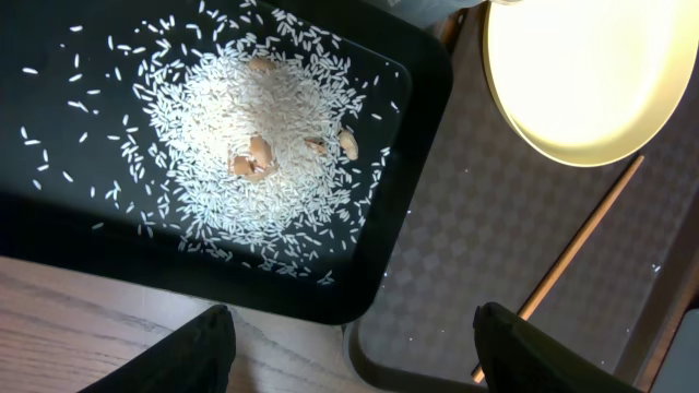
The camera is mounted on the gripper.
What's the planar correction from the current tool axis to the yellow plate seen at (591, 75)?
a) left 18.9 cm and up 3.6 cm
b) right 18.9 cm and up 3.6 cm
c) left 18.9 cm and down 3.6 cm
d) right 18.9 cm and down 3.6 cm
b) right 18.9 cm and up 3.6 cm
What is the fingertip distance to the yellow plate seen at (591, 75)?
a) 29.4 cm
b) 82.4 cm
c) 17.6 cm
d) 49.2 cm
a) 29.4 cm
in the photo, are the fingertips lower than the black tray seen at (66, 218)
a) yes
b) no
a) yes
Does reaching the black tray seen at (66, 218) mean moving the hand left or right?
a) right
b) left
b) left
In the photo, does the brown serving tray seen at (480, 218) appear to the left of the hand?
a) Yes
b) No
b) No
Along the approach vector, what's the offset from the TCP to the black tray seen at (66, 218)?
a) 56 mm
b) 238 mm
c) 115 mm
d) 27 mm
c) 115 mm
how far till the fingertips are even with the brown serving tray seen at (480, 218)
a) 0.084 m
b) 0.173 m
b) 0.173 m
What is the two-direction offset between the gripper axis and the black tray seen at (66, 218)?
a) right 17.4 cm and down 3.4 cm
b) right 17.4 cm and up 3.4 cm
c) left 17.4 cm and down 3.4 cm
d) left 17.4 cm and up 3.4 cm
c) left 17.4 cm and down 3.4 cm
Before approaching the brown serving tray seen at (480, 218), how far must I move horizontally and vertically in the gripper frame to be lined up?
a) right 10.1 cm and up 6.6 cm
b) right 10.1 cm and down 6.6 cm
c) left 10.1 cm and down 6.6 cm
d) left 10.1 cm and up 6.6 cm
b) right 10.1 cm and down 6.6 cm
